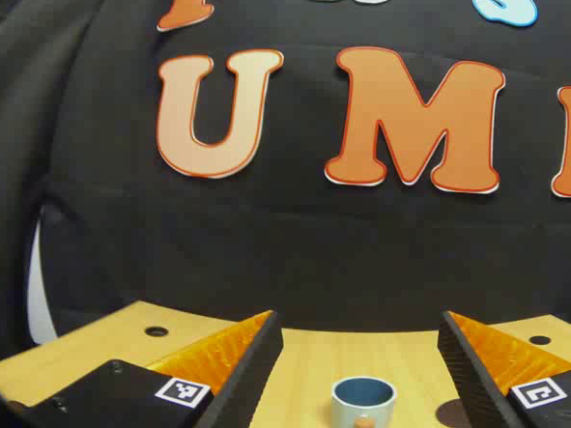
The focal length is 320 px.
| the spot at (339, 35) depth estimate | 591 millimeters |
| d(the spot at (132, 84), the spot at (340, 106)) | 581 millimeters |
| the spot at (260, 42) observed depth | 634 millimeters |
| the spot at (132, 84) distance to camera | 718 millimeters |
